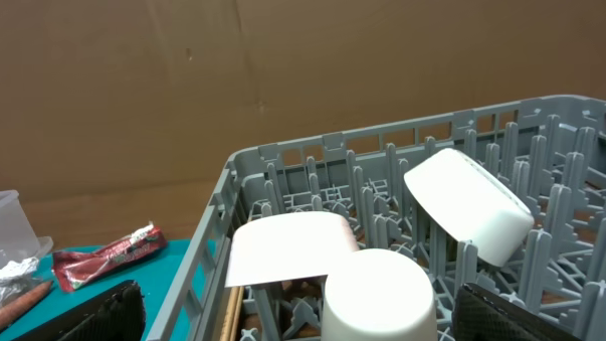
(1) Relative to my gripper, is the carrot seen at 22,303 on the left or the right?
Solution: I'd say left.
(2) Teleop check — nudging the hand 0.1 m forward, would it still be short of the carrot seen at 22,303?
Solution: Yes
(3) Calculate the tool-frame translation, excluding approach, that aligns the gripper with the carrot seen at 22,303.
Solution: The gripper should go 0.324 m left and 0.218 m down.
